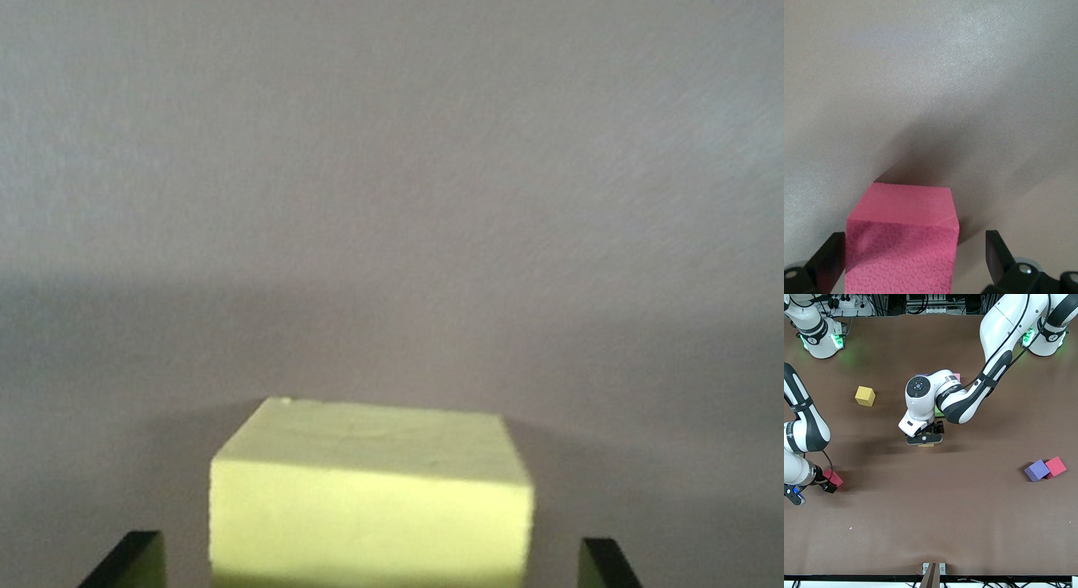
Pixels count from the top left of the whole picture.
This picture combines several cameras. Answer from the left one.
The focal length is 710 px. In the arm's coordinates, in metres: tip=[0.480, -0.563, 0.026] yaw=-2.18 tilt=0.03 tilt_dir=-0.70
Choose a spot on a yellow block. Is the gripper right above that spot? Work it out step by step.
Yellow block: pixel (367, 563)
Spot straight below the gripper: (373, 573)
Offset right in the image: about 0.001 m
Offset up in the image: about 0.016 m
Image right, in the arm's axes = (cos(yaw), sin(yaw)) = (cos(-2.18), sin(-2.18)) = (-0.572, -0.820)
Image up, in the arm's axes = (-sin(yaw), cos(yaw)) = (0.820, -0.572)
Move = offset right * image right + offset up * image up = 0.001 * (-0.572, -0.820) + 0.016 * (0.820, -0.572) = (0.013, -0.010) m
Goal = tip + move = (0.480, -0.563) + (0.013, -0.010) = (0.493, -0.573) m
Length of the move = sqrt(0.013^2 + (-0.010)^2) = 0.016 m
Lined up (within 0.02 m)? 0.016 < 0.02, so yes
